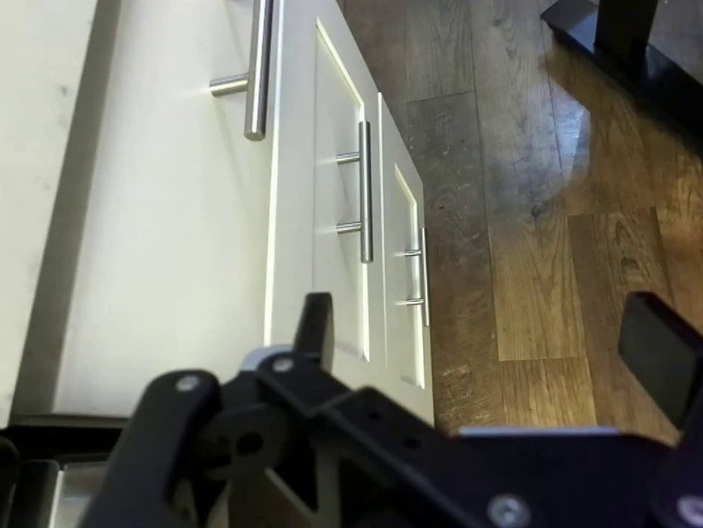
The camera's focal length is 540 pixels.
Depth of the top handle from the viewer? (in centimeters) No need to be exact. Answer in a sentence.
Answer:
The z-distance from the camera to the top handle is 31 cm.
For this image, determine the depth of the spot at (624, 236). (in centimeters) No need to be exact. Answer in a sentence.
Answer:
The spot at (624, 236) sits 97 cm from the camera.
